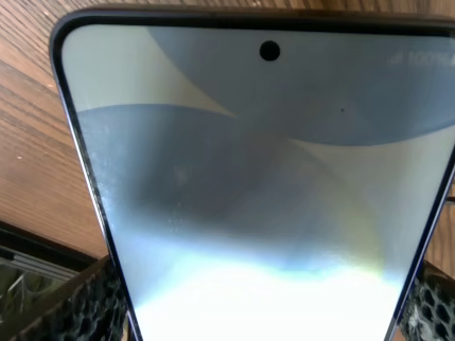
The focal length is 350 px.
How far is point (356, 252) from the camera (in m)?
0.081
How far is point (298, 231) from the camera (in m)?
0.078
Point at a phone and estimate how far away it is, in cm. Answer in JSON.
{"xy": [272, 125], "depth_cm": 6.5}
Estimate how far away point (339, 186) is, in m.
0.072
